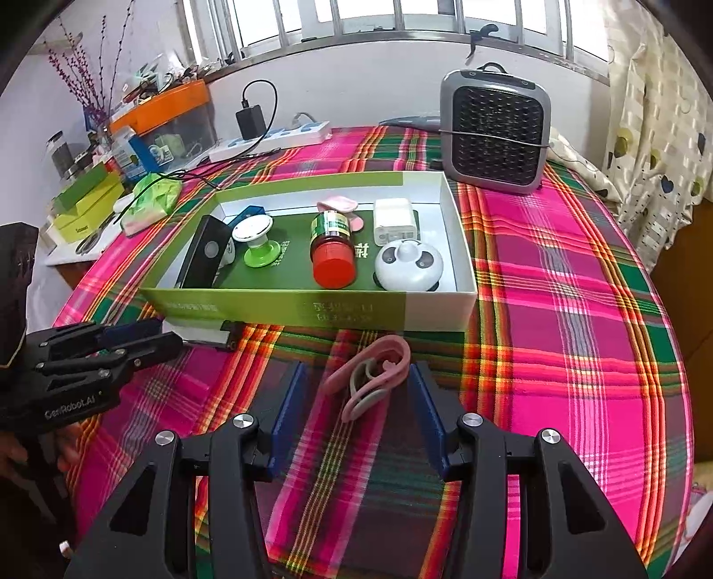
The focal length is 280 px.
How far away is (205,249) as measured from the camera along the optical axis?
0.179 metres

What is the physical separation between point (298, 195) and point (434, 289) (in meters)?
0.166

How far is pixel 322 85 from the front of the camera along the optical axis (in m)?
0.506

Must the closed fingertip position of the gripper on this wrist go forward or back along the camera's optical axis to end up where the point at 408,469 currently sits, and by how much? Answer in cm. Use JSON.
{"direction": "back", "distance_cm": 1.9}

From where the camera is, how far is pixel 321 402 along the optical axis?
0.457 ft

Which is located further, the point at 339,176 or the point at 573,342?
the point at 339,176

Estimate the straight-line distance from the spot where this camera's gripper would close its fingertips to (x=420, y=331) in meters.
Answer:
0.051

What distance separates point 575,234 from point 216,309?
0.321 m

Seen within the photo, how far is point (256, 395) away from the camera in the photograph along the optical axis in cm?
14.5

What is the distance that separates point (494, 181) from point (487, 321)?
0.571 ft

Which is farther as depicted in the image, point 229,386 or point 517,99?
point 517,99

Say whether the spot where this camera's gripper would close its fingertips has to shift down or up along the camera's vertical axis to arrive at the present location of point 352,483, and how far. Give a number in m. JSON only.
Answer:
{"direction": "down", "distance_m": 0.051}

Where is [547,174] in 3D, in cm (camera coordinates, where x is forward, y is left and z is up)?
(29.3, -27.8, 17.9)

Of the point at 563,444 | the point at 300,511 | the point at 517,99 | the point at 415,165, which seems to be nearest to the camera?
the point at 563,444

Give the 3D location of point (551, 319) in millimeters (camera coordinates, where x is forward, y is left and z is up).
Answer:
(149, -132, -14)

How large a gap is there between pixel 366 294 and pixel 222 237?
12.8cm

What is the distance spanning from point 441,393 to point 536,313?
112mm

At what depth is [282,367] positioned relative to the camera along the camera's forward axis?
156 mm

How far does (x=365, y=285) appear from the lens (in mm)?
187

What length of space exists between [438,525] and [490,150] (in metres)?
0.300

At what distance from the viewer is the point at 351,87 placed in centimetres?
50.0

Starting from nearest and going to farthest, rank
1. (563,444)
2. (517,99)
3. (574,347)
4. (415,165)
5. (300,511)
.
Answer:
(563,444), (300,511), (574,347), (517,99), (415,165)

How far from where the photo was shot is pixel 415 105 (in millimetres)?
507

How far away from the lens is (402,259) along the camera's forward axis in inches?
6.73

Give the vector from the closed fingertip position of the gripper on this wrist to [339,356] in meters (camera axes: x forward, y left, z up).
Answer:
(0.027, 0.010, 0.004)

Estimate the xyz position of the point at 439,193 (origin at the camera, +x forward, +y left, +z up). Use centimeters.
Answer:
(23.5, -7.9, 9.8)

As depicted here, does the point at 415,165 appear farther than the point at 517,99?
Yes
